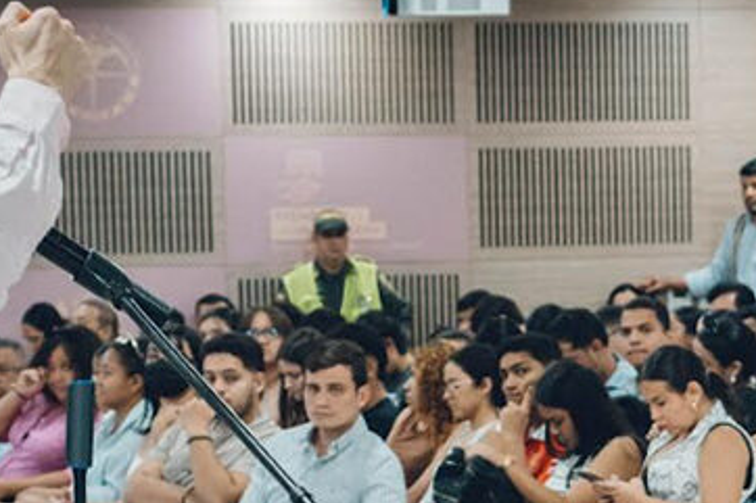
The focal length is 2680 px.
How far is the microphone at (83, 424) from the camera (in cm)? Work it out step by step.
Edges: (83, 378), (79, 471)
Real size parallel to the image plane: about 13.7 cm
Apparent size = sqrt((83 - 79)^2 + (471 - 378)^2) = 93 px
Distance from the camera = focal length * real size / apparent size = 2680 * 13.7 / 93 = 394.8 cm
